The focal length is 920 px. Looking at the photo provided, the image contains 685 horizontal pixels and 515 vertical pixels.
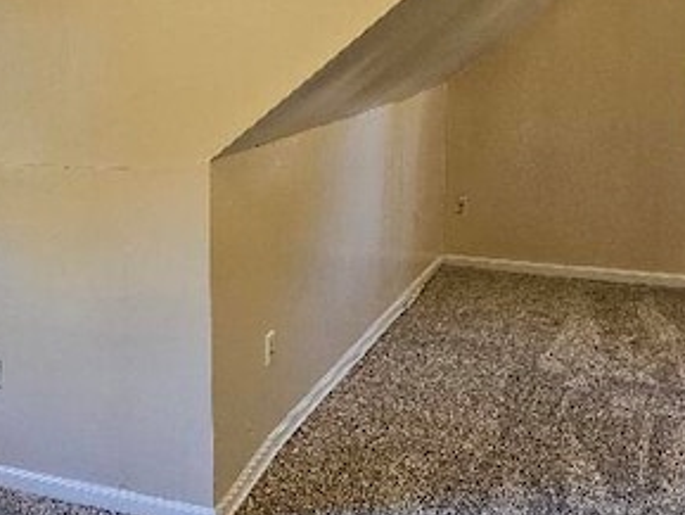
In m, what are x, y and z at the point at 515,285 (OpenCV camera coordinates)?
(1.01, 0.16, 5.74)

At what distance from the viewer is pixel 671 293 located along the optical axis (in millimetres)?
5683

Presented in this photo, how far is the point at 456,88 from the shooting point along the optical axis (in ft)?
19.6

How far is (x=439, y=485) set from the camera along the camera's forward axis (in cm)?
316

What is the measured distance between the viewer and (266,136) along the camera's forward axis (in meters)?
2.83

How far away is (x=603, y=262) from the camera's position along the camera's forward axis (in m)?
5.95

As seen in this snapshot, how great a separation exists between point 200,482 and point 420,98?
298 centimetres

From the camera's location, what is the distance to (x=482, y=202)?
20.0 ft

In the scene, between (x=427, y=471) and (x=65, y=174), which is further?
(x=427, y=471)

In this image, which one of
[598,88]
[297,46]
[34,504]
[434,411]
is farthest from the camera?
[598,88]

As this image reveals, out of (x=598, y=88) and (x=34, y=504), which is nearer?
(x=34, y=504)

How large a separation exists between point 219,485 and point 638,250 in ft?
12.5

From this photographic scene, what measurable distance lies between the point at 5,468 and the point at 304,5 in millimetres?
1790

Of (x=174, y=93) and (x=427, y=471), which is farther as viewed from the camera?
(x=427, y=471)

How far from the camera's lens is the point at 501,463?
334 cm

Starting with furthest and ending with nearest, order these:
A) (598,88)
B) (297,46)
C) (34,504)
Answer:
(598,88), (34,504), (297,46)

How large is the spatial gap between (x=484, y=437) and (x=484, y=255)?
2728 mm

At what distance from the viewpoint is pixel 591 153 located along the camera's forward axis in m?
5.83

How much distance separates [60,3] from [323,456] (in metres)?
1.78

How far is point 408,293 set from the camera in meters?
5.26

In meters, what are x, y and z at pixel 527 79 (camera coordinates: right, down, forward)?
(1.12, -1.10, 5.84)

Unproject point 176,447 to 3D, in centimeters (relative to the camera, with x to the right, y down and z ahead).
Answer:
(-50, 57, 278)

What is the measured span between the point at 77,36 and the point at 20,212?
59 centimetres
